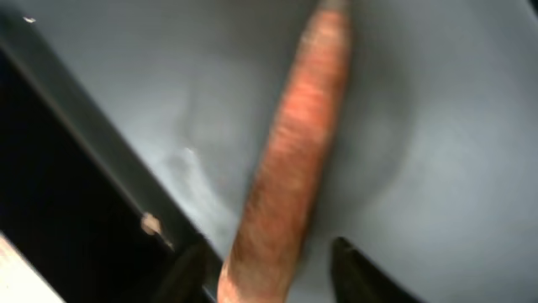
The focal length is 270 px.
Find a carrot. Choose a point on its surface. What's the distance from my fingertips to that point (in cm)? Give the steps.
Where the fingertips would meet: pixel (267, 249), depth ≈ 9.5 cm
Carrot: pixel (258, 268), depth ≈ 9.5 cm
Forward = object depth - fingertip depth = 9.5 - 9.5 = 0.0 cm
Right of the fingertips ≈ -0.3 cm
Down from the fingertips ≈ 0.7 cm
Straight-line distance = sqrt(forward^2 + right^2 + down^2) = sqrt(0.0^2 + (-0.3)^2 + 0.7^2) = 0.8 cm
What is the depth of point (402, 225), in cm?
10.9
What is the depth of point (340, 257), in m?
0.083
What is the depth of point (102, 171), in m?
0.124
